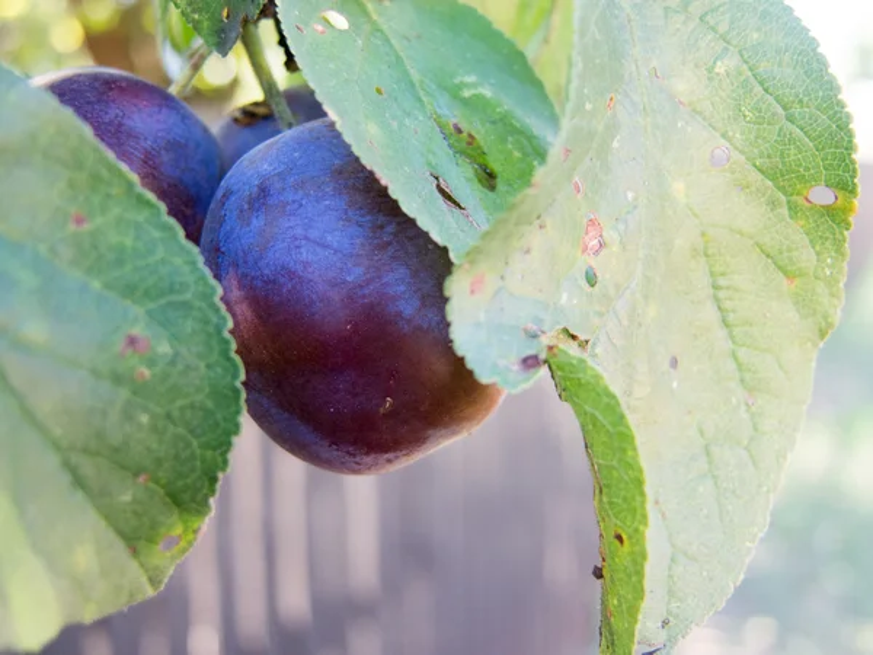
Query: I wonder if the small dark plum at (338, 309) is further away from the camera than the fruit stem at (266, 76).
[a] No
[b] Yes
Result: [a] No
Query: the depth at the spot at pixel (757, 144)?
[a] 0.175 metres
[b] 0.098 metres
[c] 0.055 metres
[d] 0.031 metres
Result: [a] 0.175 metres
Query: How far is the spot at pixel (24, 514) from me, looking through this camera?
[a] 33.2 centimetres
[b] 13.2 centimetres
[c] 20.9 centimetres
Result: [b] 13.2 centimetres
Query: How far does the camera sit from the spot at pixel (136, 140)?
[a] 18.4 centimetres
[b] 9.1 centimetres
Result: [a] 18.4 centimetres
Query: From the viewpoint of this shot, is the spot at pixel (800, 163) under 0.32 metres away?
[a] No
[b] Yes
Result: [b] Yes
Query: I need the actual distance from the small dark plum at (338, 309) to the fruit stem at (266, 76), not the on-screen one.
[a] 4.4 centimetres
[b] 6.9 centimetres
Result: [a] 4.4 centimetres
